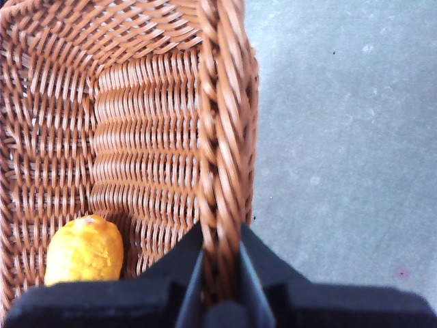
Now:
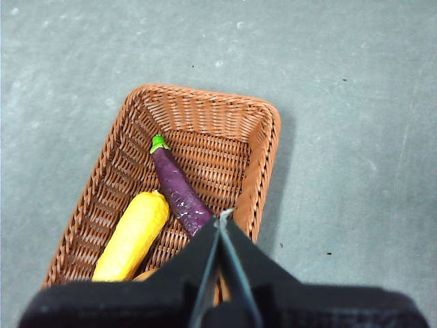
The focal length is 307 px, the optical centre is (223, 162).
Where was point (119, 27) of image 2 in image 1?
[250, 12]
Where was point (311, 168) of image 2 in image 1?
out of view
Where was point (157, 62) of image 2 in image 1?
[291, 50]
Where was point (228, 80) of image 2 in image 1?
[380, 70]
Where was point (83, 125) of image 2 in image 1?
hidden
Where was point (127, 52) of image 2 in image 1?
[258, 40]
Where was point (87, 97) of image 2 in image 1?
hidden
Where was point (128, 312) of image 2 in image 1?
on the gripper
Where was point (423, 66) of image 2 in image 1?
out of view
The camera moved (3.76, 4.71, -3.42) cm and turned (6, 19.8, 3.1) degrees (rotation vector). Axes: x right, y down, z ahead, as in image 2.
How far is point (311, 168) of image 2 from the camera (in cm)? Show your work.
In image 1: out of view, so can't triangulate
Estimated depth ≈ 39.1 cm
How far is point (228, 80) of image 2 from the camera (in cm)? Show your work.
In image 1: (380, 70)
Lens distortion: small
Corrected for the turn = (380, 70) rotated by (-6, -19.8, -3.1) degrees = (256, 107)
Parallax in x = 256 − 228 = 28 px
Pixels from centre = 256 − 223 = 33 px
Depth = (focal length × move right − pixels from centre × move ahead) ÷ parallax = (307 × 3.76 − 33 × (-3.42)) ÷ 28 = (1154.32 − (-112.86)) ÷ 28 = 1267.18 ÷ 28 = 45.3 cm
